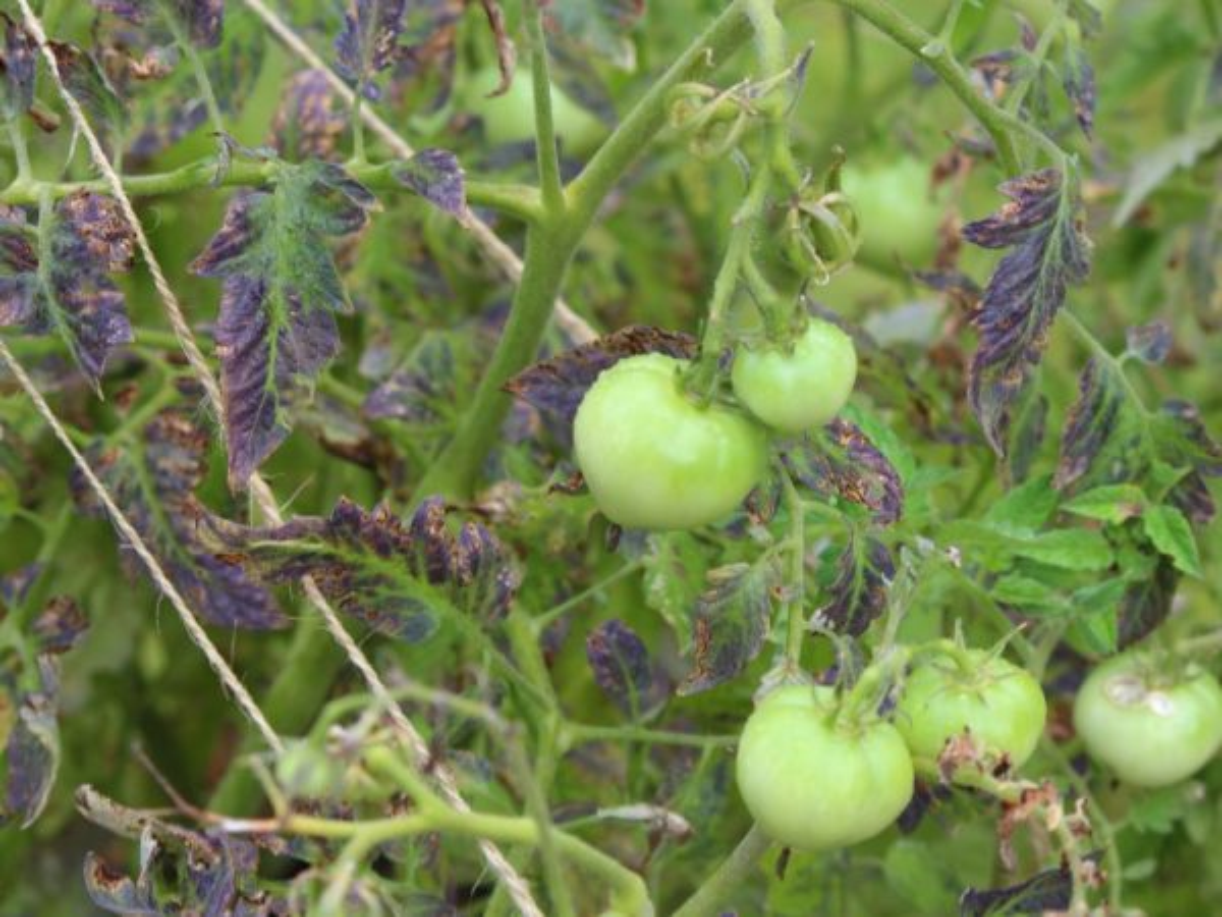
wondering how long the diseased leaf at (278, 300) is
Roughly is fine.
0.11 metres.
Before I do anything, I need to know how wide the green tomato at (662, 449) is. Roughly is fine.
0.06 metres.
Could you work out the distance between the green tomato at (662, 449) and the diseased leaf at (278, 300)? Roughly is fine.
0.17 metres.
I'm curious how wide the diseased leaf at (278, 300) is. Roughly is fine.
0.05 metres.
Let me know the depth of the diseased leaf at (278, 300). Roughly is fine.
0.93 metres.
